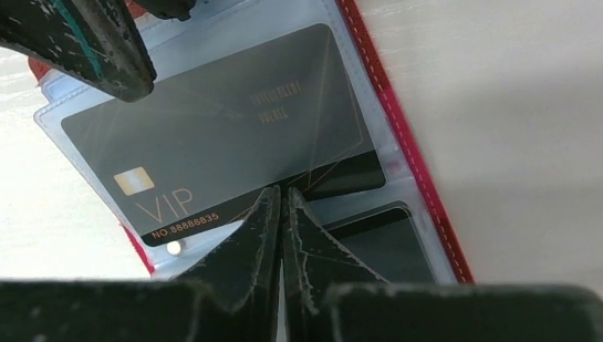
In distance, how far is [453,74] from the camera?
0.450 feet

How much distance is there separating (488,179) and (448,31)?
46mm

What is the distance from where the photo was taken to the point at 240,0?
0.13m

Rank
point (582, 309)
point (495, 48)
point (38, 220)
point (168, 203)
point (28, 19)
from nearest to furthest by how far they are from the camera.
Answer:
1. point (582, 309)
2. point (28, 19)
3. point (495, 48)
4. point (168, 203)
5. point (38, 220)

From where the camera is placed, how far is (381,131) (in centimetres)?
14.0

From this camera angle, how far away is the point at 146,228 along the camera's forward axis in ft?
0.53

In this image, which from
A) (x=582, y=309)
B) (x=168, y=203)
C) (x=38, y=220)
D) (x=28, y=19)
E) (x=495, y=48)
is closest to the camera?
(x=582, y=309)

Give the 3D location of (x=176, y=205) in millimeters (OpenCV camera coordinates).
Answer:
(-41, 11, 157)

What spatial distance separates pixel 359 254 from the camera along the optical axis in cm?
14.7

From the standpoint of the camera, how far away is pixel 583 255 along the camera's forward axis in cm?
14.9

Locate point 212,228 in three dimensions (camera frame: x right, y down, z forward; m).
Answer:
(-0.030, 0.019, 0.159)

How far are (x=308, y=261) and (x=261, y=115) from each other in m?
0.06

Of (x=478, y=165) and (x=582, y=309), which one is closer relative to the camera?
(x=582, y=309)

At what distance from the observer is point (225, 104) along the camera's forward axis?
142mm

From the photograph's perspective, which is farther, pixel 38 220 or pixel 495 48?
pixel 38 220

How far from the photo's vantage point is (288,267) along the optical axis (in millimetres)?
89

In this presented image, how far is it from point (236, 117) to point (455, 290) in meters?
0.12

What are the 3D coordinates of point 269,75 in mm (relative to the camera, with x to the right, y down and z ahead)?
(-9, -28, 137)

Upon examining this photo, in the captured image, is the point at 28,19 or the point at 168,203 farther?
the point at 168,203

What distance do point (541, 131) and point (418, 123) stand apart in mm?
34

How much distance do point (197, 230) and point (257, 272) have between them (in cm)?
8.3

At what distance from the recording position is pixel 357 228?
0.479 ft

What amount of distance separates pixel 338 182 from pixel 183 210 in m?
0.05
